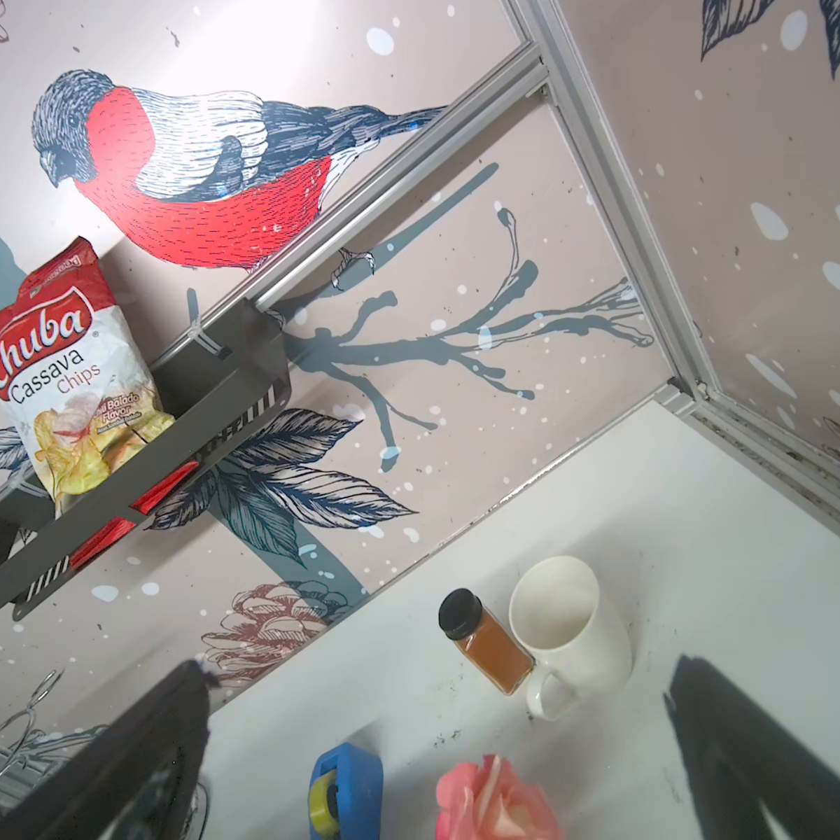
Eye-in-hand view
<question>Is the brown jar leftward or rightward of the gripper?
A: left B: right</question>
<answer>B: right</answer>
<question>Q: how far are the fingertips from the white mug?
A: 23 centimeters B: 38 centimeters</question>
<answer>B: 38 centimeters</answer>
